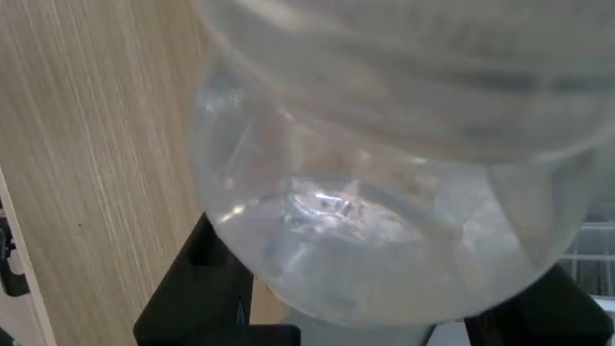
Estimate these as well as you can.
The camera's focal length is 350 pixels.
So how far away from us is the surface at <89, 249> in this picture?
Roughly 0.337 m.
Guess how far the surface at <175, 240> is from the lens.
Roughly 0.408 m.
depth of the surface at <62, 276>
Roughly 0.319 m.
Is it the case that the surface at <13, 214> lies farther from the camera than the surface at <125, 175>? True or false?
False.
Please report the distance between the lens and the surface at <48, 73>.
Roughly 0.320 m.
Along the viewing direction, how far away is the surface at <27, 187>?
Roughly 0.302 m.
